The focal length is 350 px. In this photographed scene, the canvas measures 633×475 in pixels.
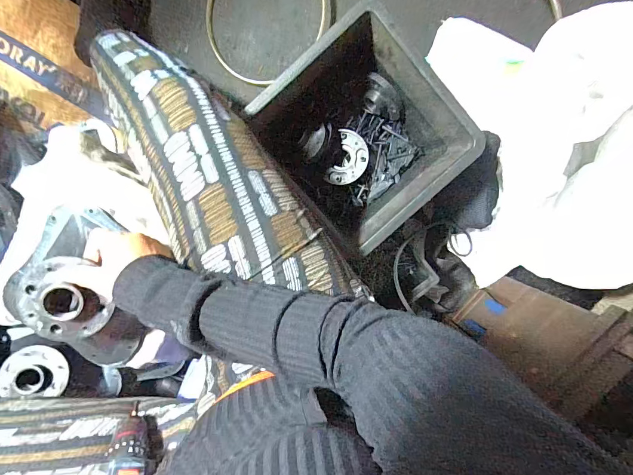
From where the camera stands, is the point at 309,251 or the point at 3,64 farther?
the point at 3,64

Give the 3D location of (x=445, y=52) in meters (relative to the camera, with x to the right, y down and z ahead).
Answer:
(0.252, -0.362, 0.674)

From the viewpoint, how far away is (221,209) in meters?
0.354

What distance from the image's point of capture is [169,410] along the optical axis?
465mm

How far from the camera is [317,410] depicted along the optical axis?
27.4 cm

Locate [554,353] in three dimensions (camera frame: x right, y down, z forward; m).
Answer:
(0.349, 0.170, 0.500)

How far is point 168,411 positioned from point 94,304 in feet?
0.566

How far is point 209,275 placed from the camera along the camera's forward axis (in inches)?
13.88

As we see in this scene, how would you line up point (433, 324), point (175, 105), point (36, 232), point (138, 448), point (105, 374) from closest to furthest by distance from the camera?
1. point (433, 324)
2. point (175, 105)
3. point (138, 448)
4. point (36, 232)
5. point (105, 374)

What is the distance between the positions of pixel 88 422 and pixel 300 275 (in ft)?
1.110

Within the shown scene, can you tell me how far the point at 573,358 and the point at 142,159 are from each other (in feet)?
2.001

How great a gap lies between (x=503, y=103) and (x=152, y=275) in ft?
2.193

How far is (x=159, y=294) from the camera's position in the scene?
347 millimetres

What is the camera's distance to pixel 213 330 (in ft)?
1.112

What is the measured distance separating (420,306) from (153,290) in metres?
0.568

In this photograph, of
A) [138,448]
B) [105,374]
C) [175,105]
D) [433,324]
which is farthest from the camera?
[105,374]

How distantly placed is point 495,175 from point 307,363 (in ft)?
1.666

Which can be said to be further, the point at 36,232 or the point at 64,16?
the point at 64,16

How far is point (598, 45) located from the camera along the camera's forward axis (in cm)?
50.8

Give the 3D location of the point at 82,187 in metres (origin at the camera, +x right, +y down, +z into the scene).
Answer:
(-0.313, -0.066, 0.466)

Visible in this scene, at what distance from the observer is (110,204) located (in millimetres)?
473

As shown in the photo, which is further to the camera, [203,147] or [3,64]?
[3,64]

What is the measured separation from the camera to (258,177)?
368 millimetres
